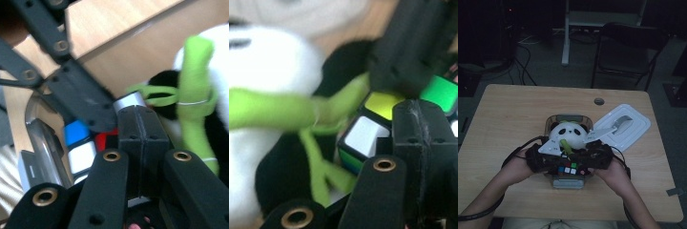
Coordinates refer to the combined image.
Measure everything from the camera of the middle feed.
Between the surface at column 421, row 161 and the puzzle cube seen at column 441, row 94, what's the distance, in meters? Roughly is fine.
around 0.05 m
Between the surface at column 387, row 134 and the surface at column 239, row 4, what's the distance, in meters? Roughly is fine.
around 0.17 m
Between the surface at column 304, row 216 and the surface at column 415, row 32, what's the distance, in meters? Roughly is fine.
around 0.07 m
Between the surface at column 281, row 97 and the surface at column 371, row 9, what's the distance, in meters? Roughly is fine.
around 0.09 m
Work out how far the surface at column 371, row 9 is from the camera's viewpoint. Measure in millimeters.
around 175 mm
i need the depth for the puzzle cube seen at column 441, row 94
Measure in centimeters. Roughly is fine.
around 10 cm
